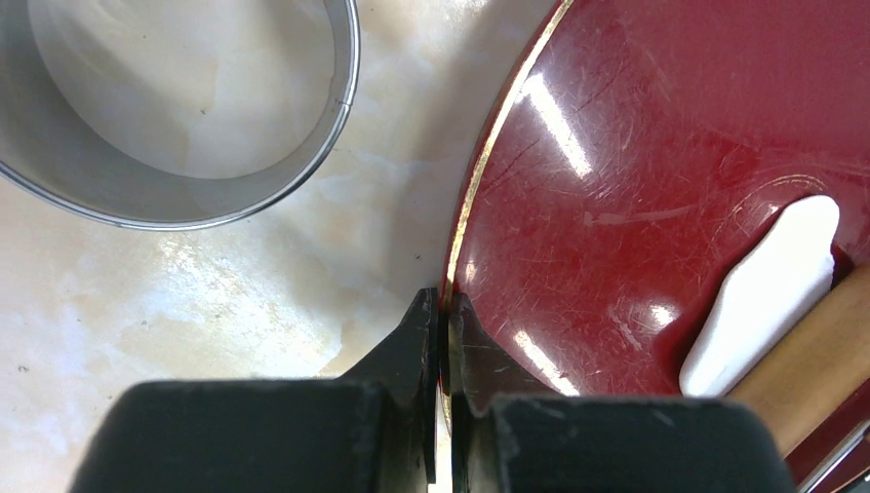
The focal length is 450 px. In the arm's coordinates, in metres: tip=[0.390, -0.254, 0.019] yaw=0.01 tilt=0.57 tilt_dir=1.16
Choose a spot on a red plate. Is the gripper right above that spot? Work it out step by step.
Red plate: at (680, 118)
Spot straight below the gripper: (442, 303)
Offset right in the image ≈ 0.082 m
Offset up in the image ≈ 0.059 m
Image right, in the arm's axes = (cos(yaw), sin(yaw)) = (cos(0.01), sin(0.01)) = (1.000, 0.010)
Image up, in the arm's axes = (-sin(yaw), cos(yaw)) = (-0.010, 1.000)
Move = offset right × image right + offset up × image up = 0.082 × (1.000, 0.010) + 0.059 × (-0.010, 1.000) = (0.081, 0.060) m
New position = tip + move = (0.390, -0.254) + (0.081, 0.060) = (0.471, -0.194) m
Length of the move = √(0.081² + 0.060²) = 0.101 m
Lined up (within 0.02 m)? 0.101 ≥ 0.02, so no
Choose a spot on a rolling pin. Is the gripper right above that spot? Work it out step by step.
Rolling pin: at (811, 372)
Spot straight below the gripper: (442, 303)
Offset right in the image ≈ 0.154 m
Offset up in the image ≈ -0.042 m
Image right, in the arm's axes = (cos(yaw), sin(yaw)) = (cos(0.01), sin(0.01)) = (1.000, 0.010)
Image up, in the arm's axes = (-sin(yaw), cos(yaw)) = (-0.010, 1.000)
Move = offset right × image right + offset up × image up = 0.154 × (1.000, 0.010) + (-0.042) × (-0.010, 1.000) = (0.154, -0.040) m
New position = tip + move = (0.390, -0.254) + (0.154, -0.040) = (0.544, -0.294) m
Length of the move = √(0.154² + (-0.040)²) = 0.159 m
Lined up (within 0.02 m)? 0.159 ≥ 0.02, so no
